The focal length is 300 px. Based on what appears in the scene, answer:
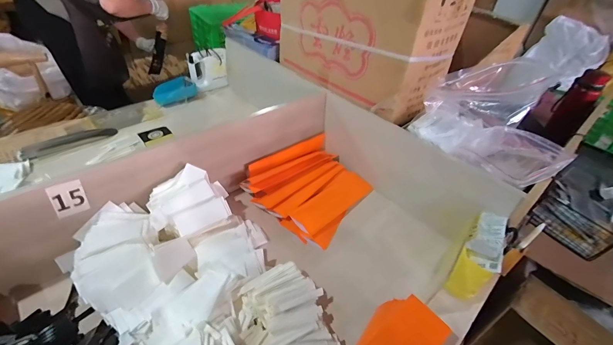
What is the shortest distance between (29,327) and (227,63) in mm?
954

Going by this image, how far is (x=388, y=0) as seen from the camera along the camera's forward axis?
67.5 cm

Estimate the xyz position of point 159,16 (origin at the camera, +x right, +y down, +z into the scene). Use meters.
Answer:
(-0.656, -0.699, 1.357)

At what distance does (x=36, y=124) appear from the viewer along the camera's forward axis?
123.4 centimetres

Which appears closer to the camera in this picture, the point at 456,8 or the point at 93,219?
the point at 93,219

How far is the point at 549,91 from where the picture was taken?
3.816 ft

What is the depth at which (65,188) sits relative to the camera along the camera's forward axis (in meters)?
0.529

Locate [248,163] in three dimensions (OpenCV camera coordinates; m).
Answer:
(-0.153, -0.025, 0.794)

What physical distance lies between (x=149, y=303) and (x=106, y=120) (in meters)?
0.746

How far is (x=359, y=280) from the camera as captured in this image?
66.5 cm

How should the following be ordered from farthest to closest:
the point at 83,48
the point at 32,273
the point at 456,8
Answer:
the point at 83,48
the point at 456,8
the point at 32,273

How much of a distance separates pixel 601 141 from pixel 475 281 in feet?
7.327

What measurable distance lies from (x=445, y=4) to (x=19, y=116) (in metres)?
1.576

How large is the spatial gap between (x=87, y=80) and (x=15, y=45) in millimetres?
333

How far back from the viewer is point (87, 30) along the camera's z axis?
1.363 m

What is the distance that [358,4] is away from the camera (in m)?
0.722

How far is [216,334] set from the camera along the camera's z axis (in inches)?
19.25

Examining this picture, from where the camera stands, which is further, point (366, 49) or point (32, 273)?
point (366, 49)

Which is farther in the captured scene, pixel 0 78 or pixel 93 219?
pixel 0 78

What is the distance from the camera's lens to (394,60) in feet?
2.257

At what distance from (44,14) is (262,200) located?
4.285ft

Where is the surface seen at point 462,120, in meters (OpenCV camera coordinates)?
(0.357, -0.119, 0.696)

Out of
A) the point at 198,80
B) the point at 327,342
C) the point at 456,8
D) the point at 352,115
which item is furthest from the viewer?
the point at 198,80
